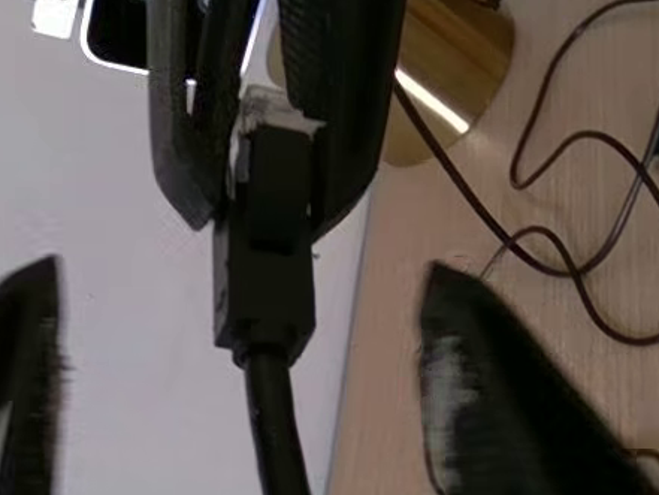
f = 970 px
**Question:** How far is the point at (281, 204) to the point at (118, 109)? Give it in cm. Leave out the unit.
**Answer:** 43.6

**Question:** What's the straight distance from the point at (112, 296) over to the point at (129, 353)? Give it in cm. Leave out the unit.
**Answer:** 3.1

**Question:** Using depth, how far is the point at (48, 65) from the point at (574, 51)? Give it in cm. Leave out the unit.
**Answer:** 29.4

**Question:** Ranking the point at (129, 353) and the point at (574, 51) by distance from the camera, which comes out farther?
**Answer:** point at (574, 51)

